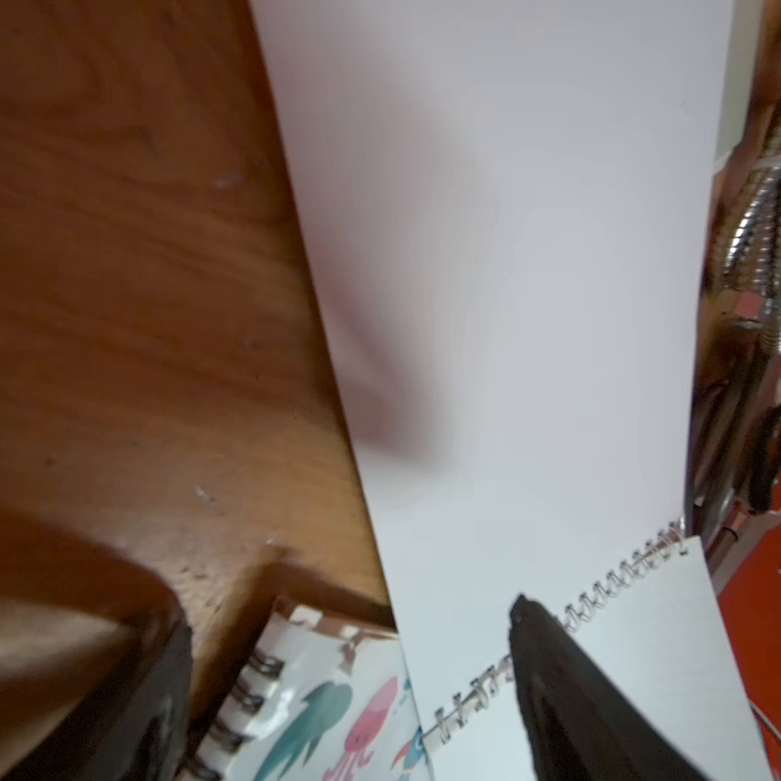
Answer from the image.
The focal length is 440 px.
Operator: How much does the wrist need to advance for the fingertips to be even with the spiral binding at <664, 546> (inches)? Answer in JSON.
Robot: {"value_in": 4.6}
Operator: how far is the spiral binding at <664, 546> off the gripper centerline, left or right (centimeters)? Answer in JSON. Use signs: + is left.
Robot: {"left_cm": -18.6}
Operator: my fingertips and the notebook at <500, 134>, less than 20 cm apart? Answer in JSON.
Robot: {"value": true}
